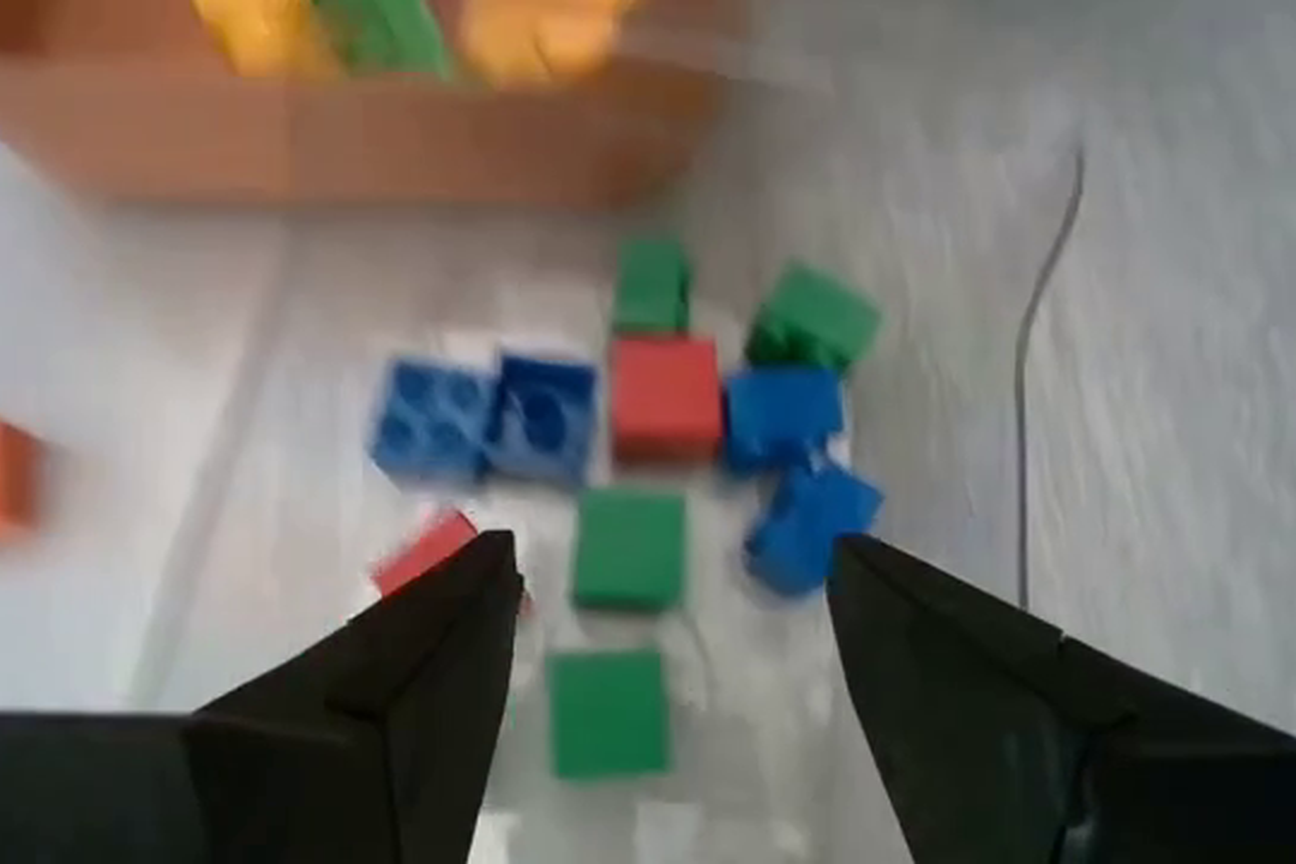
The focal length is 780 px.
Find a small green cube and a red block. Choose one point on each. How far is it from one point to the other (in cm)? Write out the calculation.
Small green cube: pixel (608, 685), depth ≈ 20.1 cm
Red block: pixel (666, 392), depth ≈ 22.4 cm
Gap in the image plane ≈ 7.9 cm
Depth gap = 22.4 − 20.1 = 2.3 cm
Distance = √(gap in the image plane² + depth gap²) = √(7.9² + 2.3²) = 8.2 cm
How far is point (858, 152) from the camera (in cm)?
29.0
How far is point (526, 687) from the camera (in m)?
0.228
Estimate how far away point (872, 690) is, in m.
0.092
